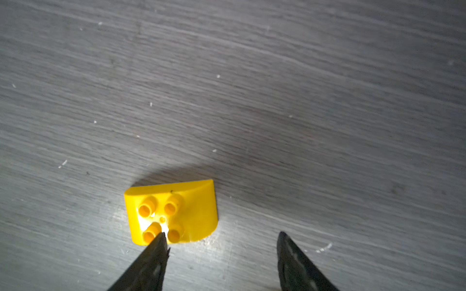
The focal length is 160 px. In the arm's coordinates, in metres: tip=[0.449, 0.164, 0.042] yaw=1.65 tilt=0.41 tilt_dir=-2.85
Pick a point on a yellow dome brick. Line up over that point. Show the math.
Yellow dome brick: at (176, 211)
Spot straight below the gripper: (229, 219)
Error right in the picture ≈ -0.030 m
Error up in the picture ≈ 0.013 m
Picture right, in the arm's axes = (cos(yaw), sin(yaw)) = (cos(1.65), sin(1.65)) = (-0.079, 0.997)
Picture up, in the arm's axes = (-sin(yaw), cos(yaw)) = (-0.997, -0.079)
Move = error right × picture right + error up × picture up = -0.030 × (-0.079, 0.997) + 0.013 × (-0.997, -0.079) = (-0.011, -0.031) m
Goal = tip + move = (0.449, 0.164) + (-0.011, -0.031) = (0.438, 0.133) m
Length of the move = √((-0.011)² + (-0.031)²) = 0.033 m
Lined up before moving (within 0.02 m)? 0.033 ≥ 0.02, so no
